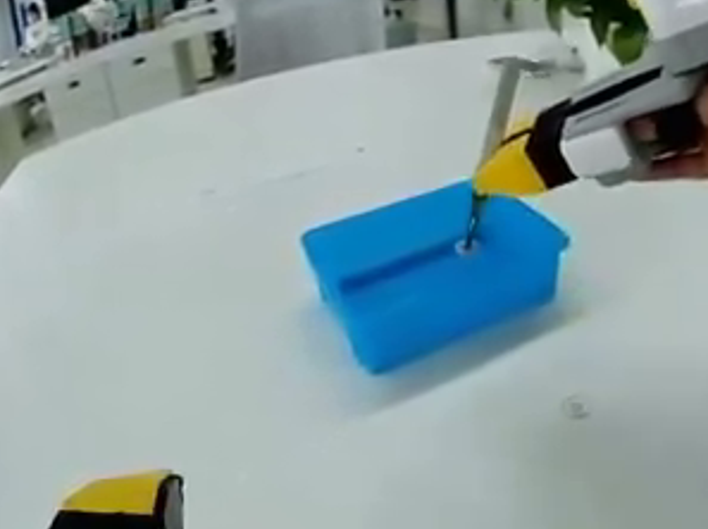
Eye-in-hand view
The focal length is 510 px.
Query: Give me the range from the camera to the spot at 518,370. Tell me briefly.
Result: The depth is 31.5cm.
Query: For the spot at 699,468 and the spot at 151,67, whose distance to the camera is larger? Tell me briefly.
Result: The spot at 151,67, by depth.
Query: The spot at 79,291 is how far from the camera? Tell me briefly.
Result: Close to 48.8cm.
Query: distance from camera to the spot at 270,29? Tell me briefly.
Result: 153.4cm or so.
Query: Answer this for the image: the spot at 101,22 closer to the camera than the spot at 127,422? Answer yes or no.
Result: No.
